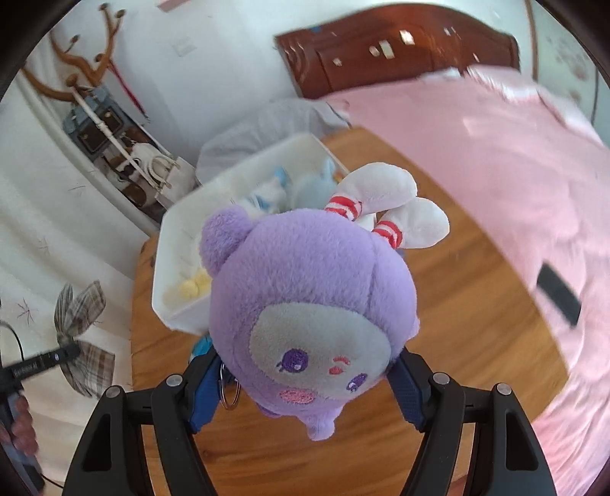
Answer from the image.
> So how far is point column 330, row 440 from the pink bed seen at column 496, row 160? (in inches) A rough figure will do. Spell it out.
Twenty-nine inches
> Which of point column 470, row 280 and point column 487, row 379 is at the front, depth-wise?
Point column 487, row 379
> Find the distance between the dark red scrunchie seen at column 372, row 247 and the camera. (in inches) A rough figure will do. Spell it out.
Not in the image
